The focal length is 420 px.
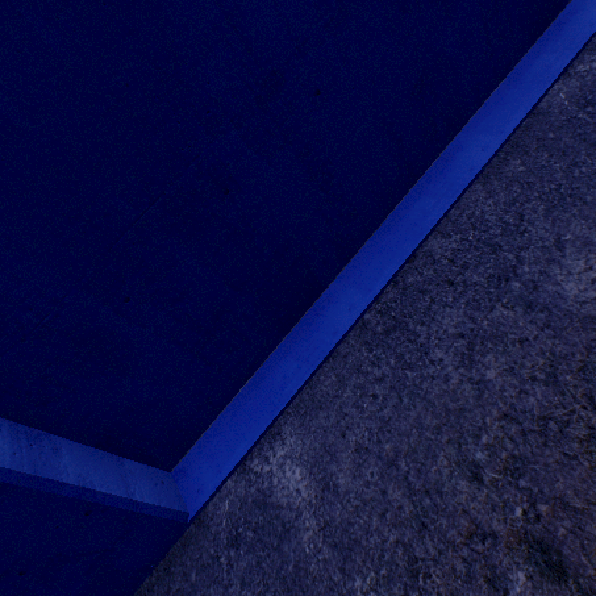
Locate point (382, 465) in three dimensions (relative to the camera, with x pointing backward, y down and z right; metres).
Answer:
(-3.05, 1.14, 0.58)

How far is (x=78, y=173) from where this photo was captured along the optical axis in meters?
2.42

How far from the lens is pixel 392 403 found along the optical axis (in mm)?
3226

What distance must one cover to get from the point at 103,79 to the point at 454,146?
329cm

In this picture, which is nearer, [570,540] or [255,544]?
[570,540]

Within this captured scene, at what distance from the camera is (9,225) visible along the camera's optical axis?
2352 millimetres

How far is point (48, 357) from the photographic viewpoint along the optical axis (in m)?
2.82

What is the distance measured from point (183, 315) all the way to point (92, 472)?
126 centimetres

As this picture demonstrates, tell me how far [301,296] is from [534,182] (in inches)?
88.0

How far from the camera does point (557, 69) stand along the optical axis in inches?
156

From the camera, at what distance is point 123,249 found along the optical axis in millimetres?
2780

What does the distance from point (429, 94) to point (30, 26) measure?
3.14m

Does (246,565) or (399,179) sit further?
(399,179)

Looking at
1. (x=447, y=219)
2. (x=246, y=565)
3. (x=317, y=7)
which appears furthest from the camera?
(x=447, y=219)

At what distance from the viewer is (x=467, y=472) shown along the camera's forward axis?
9.03ft

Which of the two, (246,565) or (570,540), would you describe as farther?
(246,565)

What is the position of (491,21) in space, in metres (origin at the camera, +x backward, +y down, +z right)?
(-3.80, -2.63, 1.83)

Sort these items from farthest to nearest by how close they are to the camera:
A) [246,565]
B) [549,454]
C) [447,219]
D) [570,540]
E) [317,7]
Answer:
[447,219] → [246,565] → [317,7] → [549,454] → [570,540]

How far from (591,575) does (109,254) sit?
3220 mm

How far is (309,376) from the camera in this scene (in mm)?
3686

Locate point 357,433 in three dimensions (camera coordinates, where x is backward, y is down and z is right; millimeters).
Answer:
(-3255, 995, 440)

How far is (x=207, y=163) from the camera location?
2.85m

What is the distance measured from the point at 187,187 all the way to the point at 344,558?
266 cm
